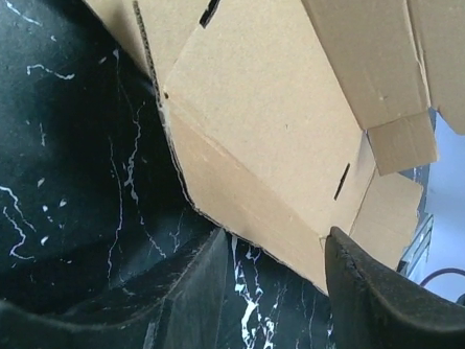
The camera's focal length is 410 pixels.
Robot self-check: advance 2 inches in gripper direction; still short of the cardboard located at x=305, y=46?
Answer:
Yep.
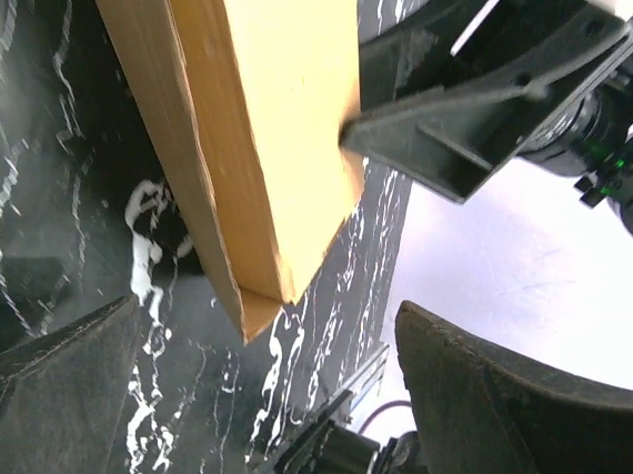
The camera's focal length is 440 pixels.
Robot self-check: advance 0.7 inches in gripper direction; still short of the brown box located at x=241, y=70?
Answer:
Yep.
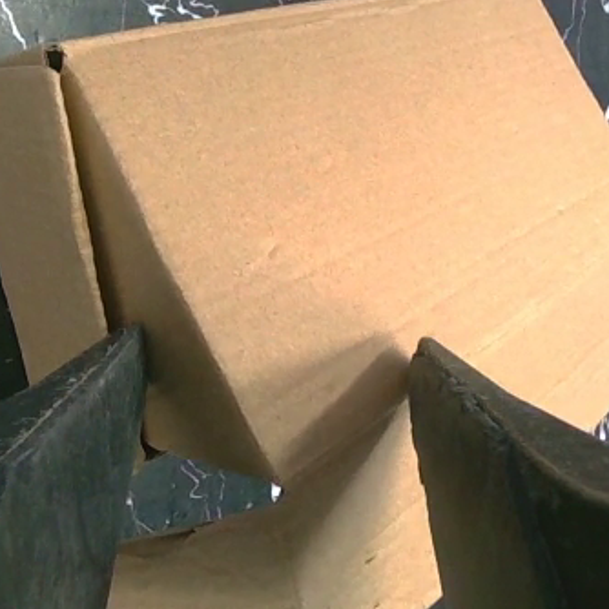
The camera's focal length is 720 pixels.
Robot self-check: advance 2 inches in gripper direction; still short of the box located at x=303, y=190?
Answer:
Nope.
